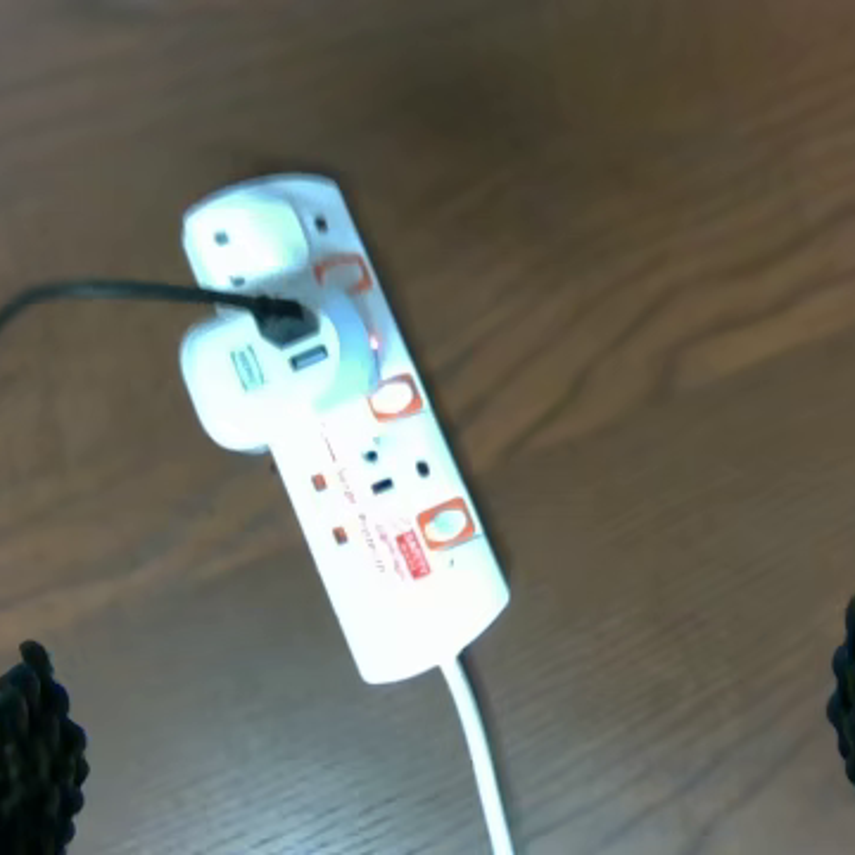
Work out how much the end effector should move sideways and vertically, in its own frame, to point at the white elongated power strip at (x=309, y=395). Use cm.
left 4.3 cm / down 3.4 cm
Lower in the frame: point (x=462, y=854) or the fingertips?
point (x=462, y=854)
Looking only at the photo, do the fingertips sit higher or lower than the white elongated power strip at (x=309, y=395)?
lower
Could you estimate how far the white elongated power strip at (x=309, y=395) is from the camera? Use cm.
around 27.6 cm
